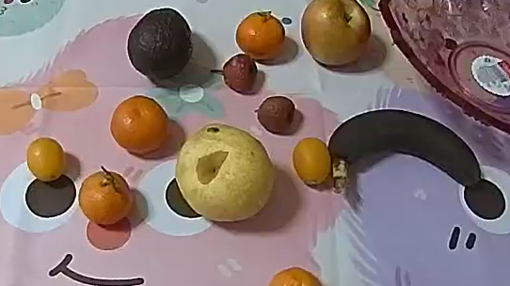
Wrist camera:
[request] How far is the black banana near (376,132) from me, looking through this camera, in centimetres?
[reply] ~46.0 centimetres
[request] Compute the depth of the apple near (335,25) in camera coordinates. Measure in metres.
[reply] ~0.492 metres
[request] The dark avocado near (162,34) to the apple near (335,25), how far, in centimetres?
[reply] ~15.2 centimetres
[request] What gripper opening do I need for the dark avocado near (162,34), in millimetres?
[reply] ~59 millimetres
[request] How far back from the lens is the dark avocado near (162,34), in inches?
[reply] ~18.9 inches
